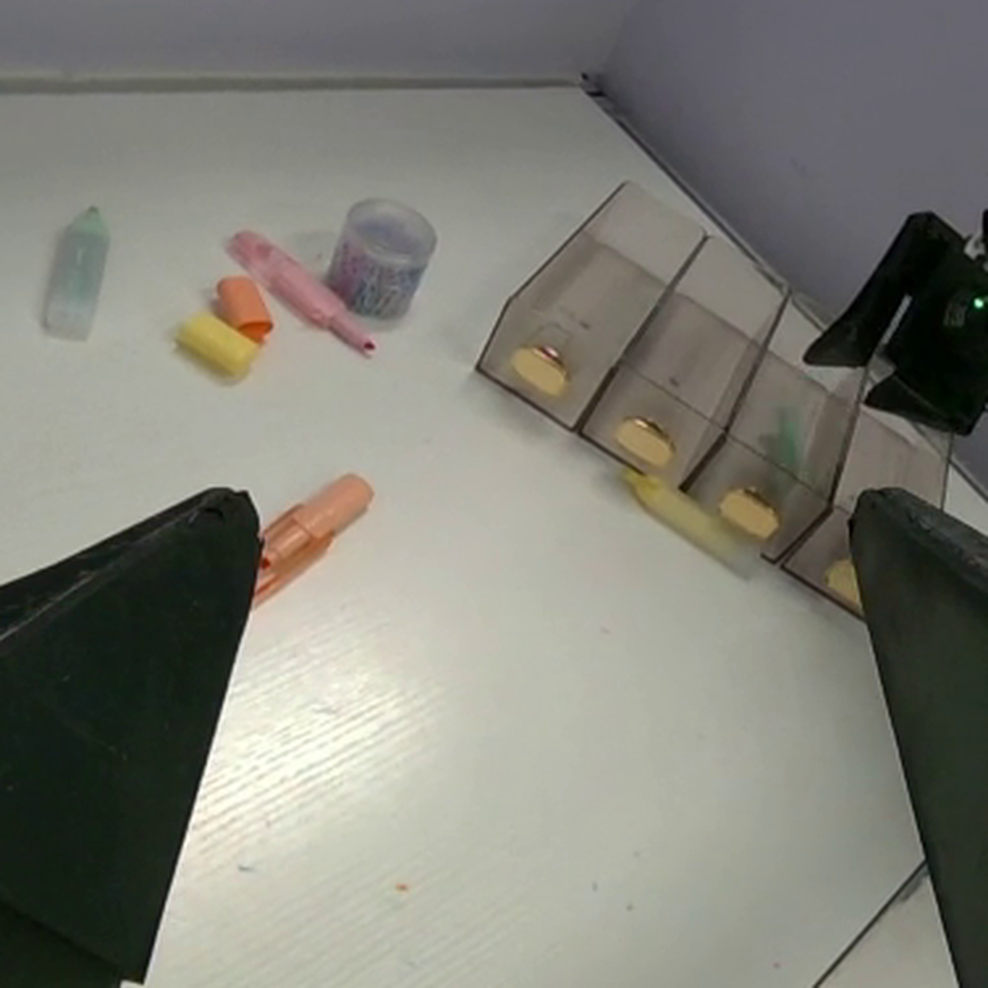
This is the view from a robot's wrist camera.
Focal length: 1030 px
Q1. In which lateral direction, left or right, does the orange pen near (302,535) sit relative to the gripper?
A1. left

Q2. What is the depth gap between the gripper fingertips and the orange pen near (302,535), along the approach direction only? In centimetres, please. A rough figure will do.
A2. 19 centimetres

